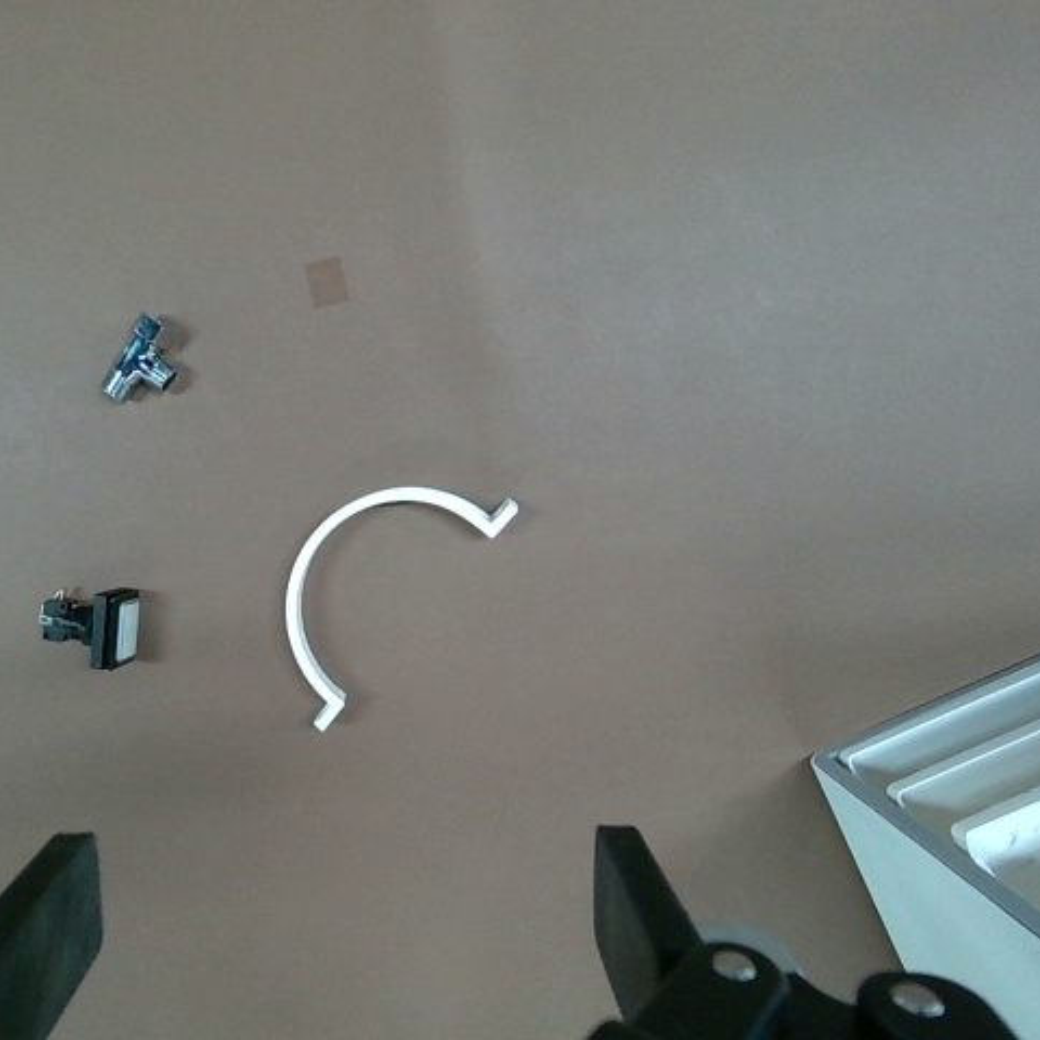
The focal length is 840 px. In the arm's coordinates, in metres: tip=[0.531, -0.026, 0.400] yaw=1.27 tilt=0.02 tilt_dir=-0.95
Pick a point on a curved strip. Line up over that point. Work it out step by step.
Curved strip: pixel (423, 497)
Spot straight below the gripper: (397, 556)
Gap right in the image ≈ 0.018 m
Gap up in the image ≈ 0.041 m
Image right, in the arm's axes = (cos(yaw), sin(yaw)) = (cos(1.27), sin(1.27)) = (0.296, 0.955)
Image up, in the arm's axes = (-sin(yaw), cos(yaw)) = (-0.955, 0.296)
Move = gap right × image right + gap up × image up = 0.018 × (0.296, 0.955) + 0.041 × (-0.955, 0.296) = (-0.034, 0.029) m
Target = tip + move = (0.531, -0.026) + (-0.034, 0.029) = (0.497, 0.003) m
Distance to move = √((-0.034)² + 0.029²) = 0.045 m
Already lined up (within 0.02 m)? 0.045 ≥ 0.02, so no
